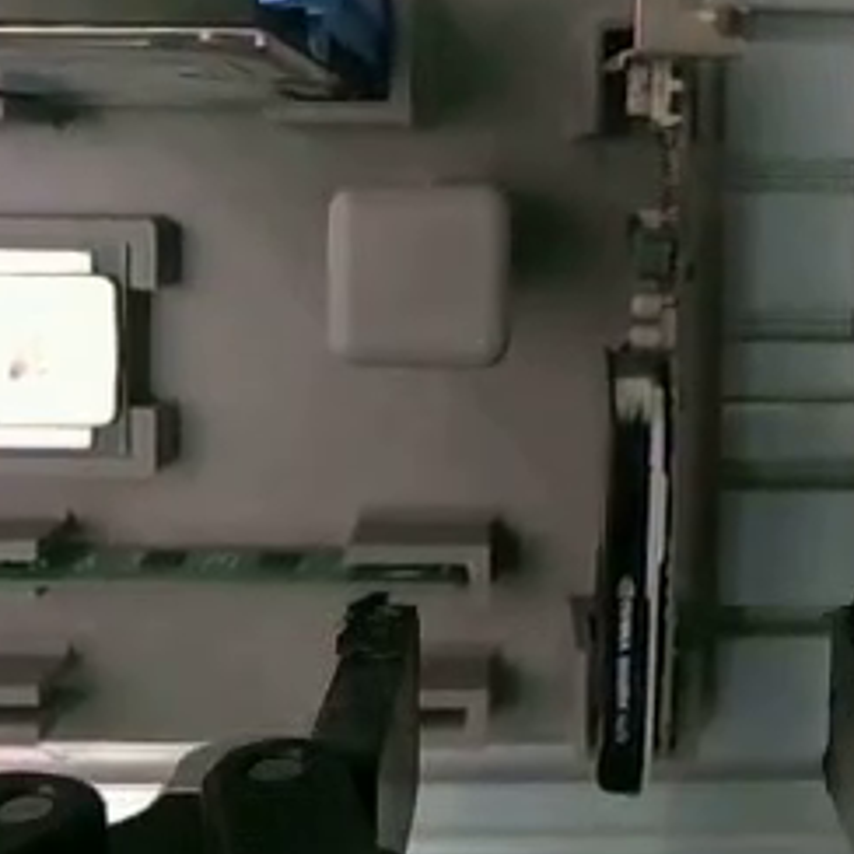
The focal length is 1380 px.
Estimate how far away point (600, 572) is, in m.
0.290
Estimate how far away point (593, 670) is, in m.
0.310
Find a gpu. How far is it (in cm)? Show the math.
Position in the image: (638, 425)
Opposite edges: (621, 793), (646, 349)
Span in pixels = sqrt((646 - 621)^2 + (793 - 349)^2) = 445 px
Actual span ≈ 9.5 cm
Depth = focal length * actual span / span in pixels = 1380 * 9.5 / 445 = 29.5 cm
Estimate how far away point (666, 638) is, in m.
0.288
